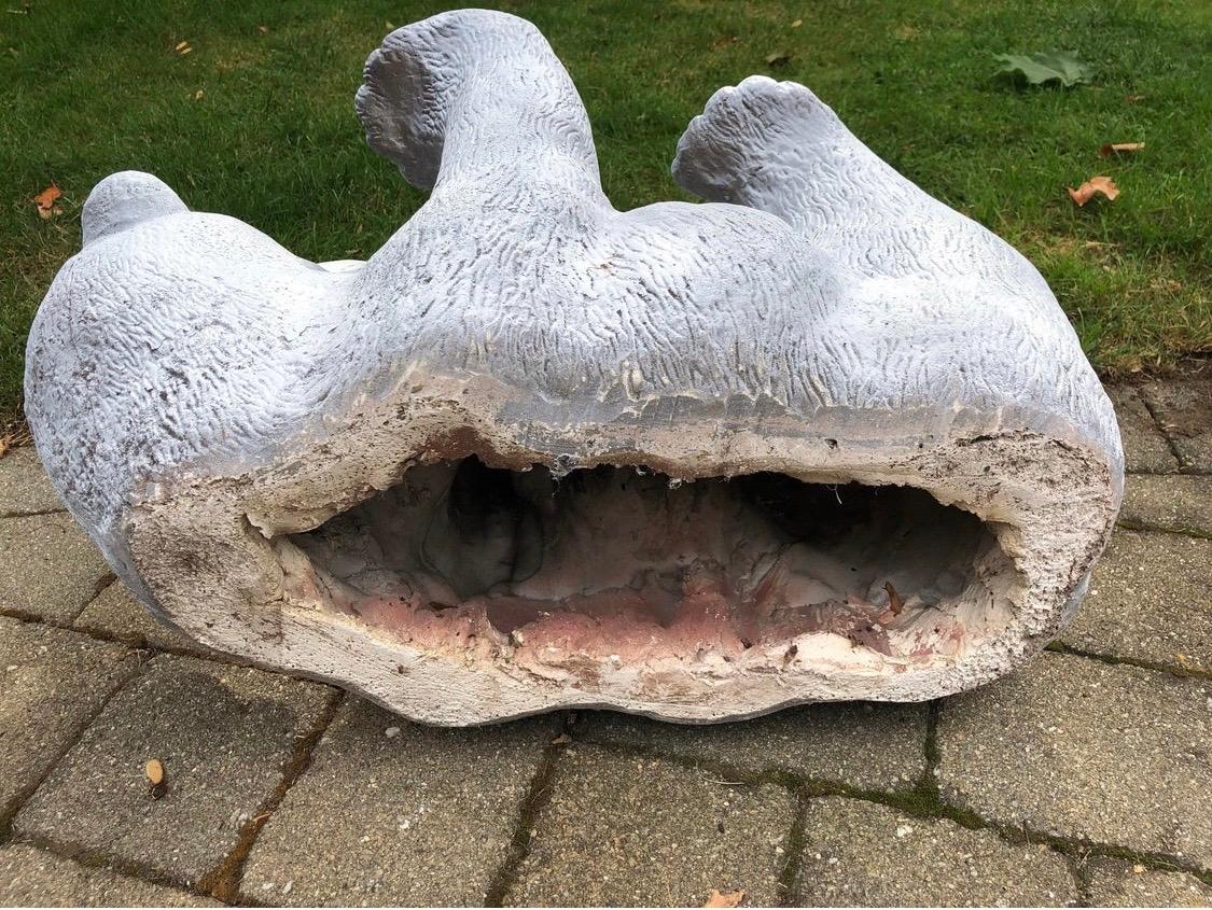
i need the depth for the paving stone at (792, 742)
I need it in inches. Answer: 34.2 in
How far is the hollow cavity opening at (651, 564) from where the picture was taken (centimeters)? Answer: 90.4 cm
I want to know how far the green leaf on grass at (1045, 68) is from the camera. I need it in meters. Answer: 1.657 m
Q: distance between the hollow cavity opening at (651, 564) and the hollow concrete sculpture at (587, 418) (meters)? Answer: 0.188 m
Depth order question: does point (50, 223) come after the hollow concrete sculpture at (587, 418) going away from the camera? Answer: Yes
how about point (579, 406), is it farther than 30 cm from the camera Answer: Yes
